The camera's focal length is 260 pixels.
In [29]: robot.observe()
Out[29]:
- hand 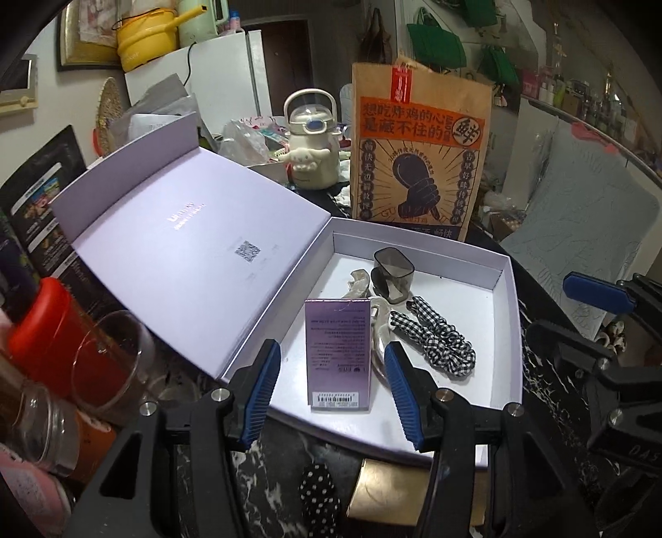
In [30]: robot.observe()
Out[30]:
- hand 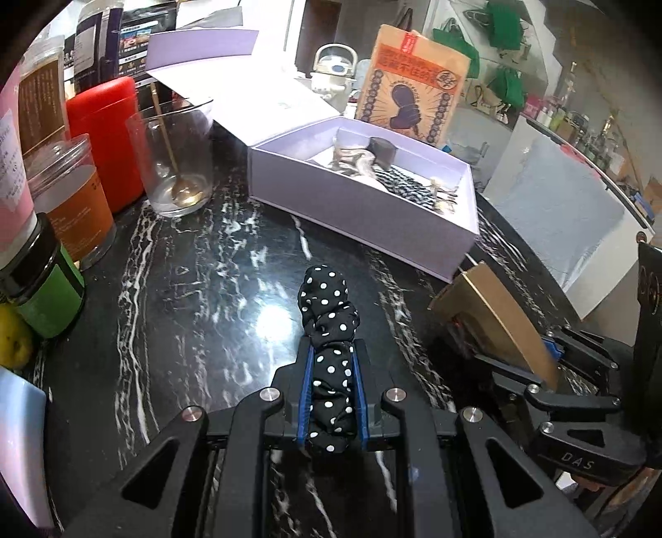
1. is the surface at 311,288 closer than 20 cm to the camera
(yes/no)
Yes.
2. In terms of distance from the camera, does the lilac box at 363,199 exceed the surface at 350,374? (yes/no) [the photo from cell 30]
Yes.
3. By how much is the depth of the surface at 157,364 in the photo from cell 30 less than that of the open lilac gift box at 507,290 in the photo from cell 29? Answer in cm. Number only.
9.4
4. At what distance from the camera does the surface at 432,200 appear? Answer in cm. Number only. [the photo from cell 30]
26.9
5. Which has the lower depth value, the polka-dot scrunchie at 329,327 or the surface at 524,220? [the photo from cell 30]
polka-dot scrunchie at 329,327
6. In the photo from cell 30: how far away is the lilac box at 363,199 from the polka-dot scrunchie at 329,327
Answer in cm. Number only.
12.8
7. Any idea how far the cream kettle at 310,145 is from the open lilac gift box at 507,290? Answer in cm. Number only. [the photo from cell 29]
36.8
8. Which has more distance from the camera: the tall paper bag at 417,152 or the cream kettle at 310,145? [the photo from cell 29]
cream kettle
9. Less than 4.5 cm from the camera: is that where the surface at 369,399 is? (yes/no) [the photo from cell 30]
No.
